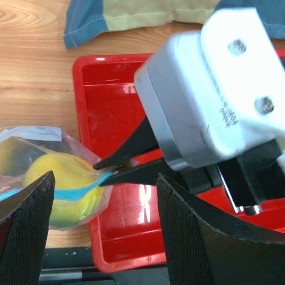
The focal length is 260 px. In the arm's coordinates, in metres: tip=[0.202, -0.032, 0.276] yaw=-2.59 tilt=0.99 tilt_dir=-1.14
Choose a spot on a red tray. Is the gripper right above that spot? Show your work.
Red tray: at (112, 107)
Spot straight below the gripper: (76, 174)
Offset right in the picture ≈ 0.056 m
Offset up in the picture ≈ 0.112 m
Picture right, in the arm's axes = (cos(yaw), sin(yaw)) = (cos(-2.59), sin(-2.59)) = (-0.852, -0.524)
Picture up, in the arm's axes = (-sin(yaw), cos(yaw)) = (0.524, -0.852)
Move = offset right × picture right + offset up × picture up = 0.056 × (-0.852, -0.524) + 0.112 × (0.524, -0.852) = (0.011, -0.125) m
Goal = tip + move = (0.202, -0.032) + (0.011, -0.125) = (0.213, -0.157) m
Length of the move = √(0.011² + (-0.125)²) = 0.125 m
Lined up (within 0.02 m)? 0.125 ≥ 0.02, so no
